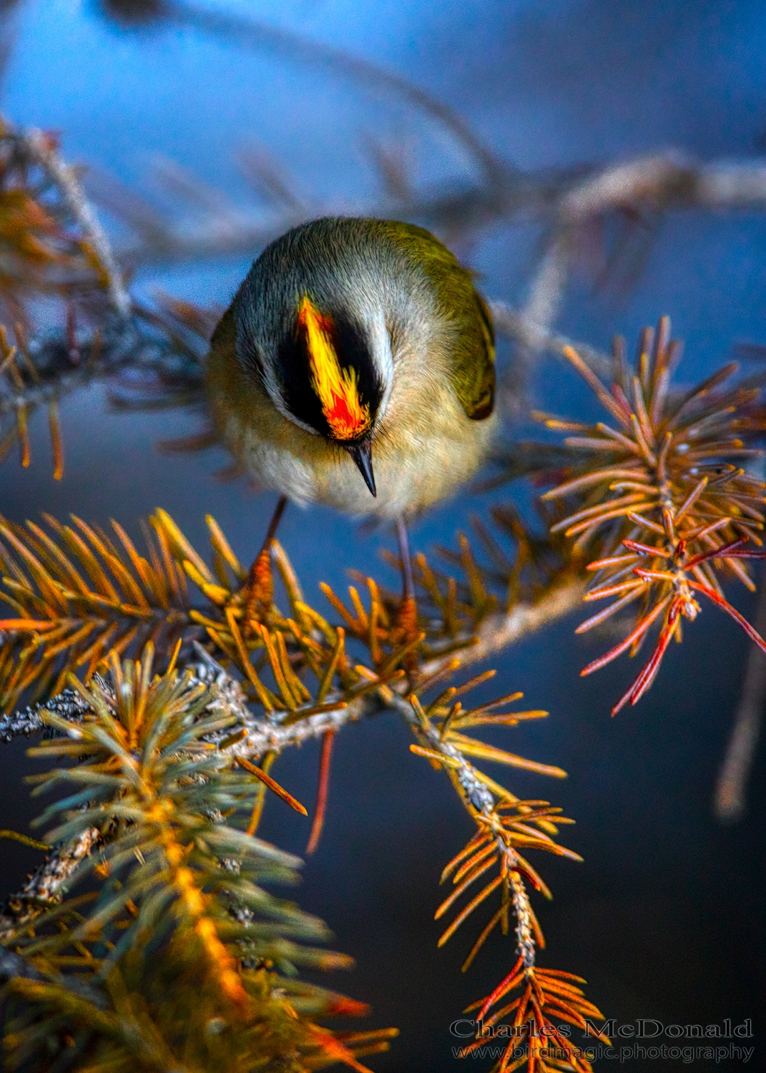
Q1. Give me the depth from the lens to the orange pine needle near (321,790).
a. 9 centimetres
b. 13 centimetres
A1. b

